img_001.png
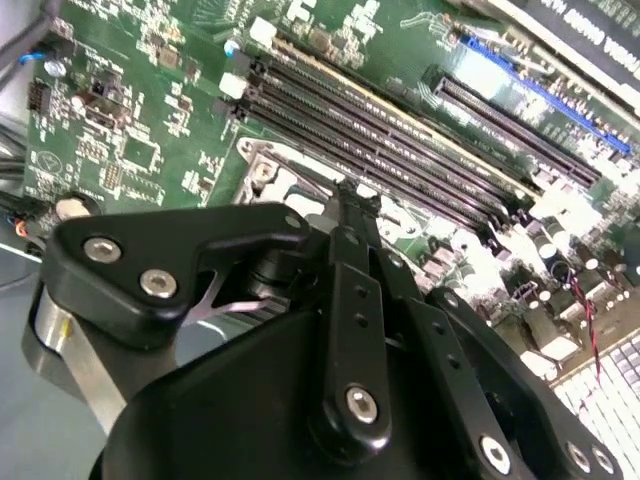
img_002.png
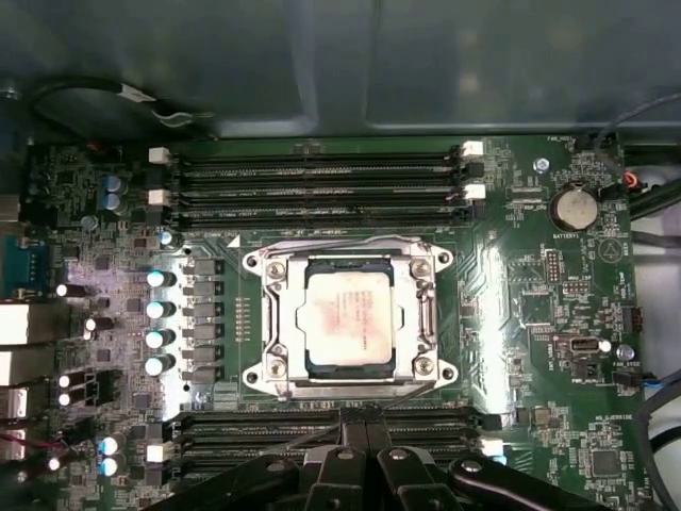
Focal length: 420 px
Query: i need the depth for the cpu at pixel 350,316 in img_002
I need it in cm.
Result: ~19.8 cm
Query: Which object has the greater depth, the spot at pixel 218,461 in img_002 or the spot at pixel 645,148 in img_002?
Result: The spot at pixel 645,148 in img_002
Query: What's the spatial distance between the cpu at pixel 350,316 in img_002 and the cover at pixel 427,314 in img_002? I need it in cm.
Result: ~3.6 cm
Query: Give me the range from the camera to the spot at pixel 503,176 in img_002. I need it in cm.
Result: ~21.3 cm
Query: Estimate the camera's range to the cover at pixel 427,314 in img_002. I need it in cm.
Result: ~20.0 cm
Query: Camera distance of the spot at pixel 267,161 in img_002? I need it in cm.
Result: ~21.0 cm
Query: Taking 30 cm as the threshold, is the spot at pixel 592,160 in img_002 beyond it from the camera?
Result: No
